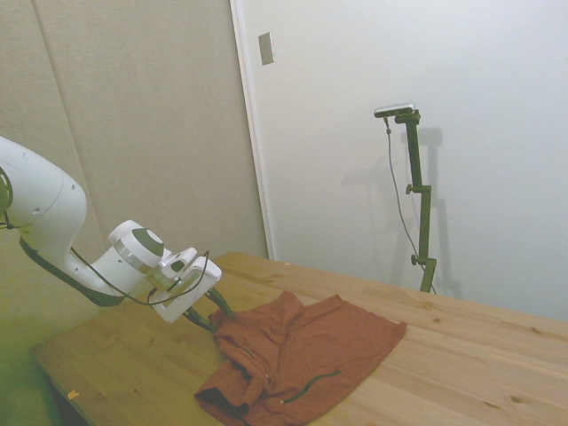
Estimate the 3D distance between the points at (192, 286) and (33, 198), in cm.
42.1
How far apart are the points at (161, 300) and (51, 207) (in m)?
0.414
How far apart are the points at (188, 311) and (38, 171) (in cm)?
49.5
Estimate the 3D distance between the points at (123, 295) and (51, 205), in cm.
28.8
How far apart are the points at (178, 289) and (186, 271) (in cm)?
6.7
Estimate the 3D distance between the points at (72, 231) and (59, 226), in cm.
2.6
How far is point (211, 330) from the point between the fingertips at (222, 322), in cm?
3.4
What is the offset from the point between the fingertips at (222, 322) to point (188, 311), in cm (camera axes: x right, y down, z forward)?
-8.3, -3.3, -1.2
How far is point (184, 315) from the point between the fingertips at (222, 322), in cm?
9.8
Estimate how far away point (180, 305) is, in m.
0.861
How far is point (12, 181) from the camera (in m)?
0.467
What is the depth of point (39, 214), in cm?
51.1
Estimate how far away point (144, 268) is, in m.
0.734
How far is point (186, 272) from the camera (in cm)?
82.0
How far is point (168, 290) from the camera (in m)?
0.841
